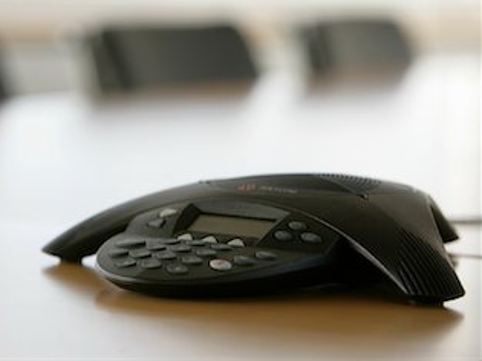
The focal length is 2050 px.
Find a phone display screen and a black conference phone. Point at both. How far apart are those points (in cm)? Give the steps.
Phone display screen: pixel (231, 225), depth ≈ 179.0 cm
Black conference phone: pixel (271, 239), depth ≈ 174.9 cm
Gap across the image ≈ 3.3 cm
Depth gap = 179.0 - 174.9 = 4.1 cm
Straight-line distance = √(gap across the image² + depth gap²) = √(3.3² + 4.1²) = 5.3 cm
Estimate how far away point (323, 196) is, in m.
1.788
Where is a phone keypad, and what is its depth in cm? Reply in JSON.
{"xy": [187, 256], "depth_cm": 173.3}
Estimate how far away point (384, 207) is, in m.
1.769
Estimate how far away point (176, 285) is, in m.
1.706
